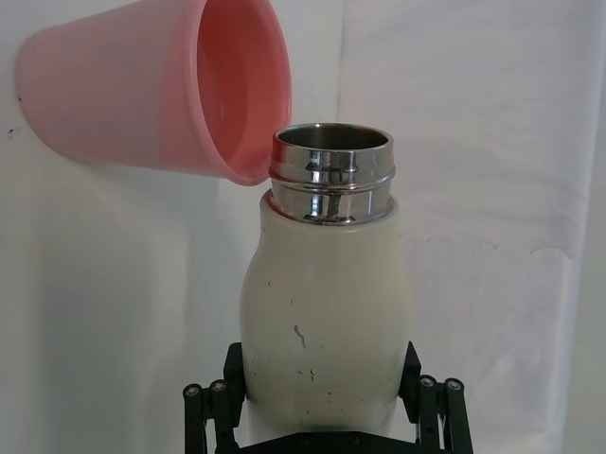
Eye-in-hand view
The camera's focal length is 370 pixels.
Give me the depth of the point at x=555, y=87. (Unit: cm) -> About 40.8 centimeters.
Find the depth of the point at x=568, y=322. (Unit: cm) -> About 42.3 centimeters.
How far does the camera sit from the point at x=403, y=210, in cm? -> About 47.6 centimeters.
Camera distance of the point at x=439, y=146, in cm? -> About 45.6 centimeters.
From the camera, how far is the point at x=35, y=305, in cm? -> About 14.4 centimeters.
How far from the point at x=187, y=357 is the point at x=35, y=305, in cm? -> About 11.1 centimeters.
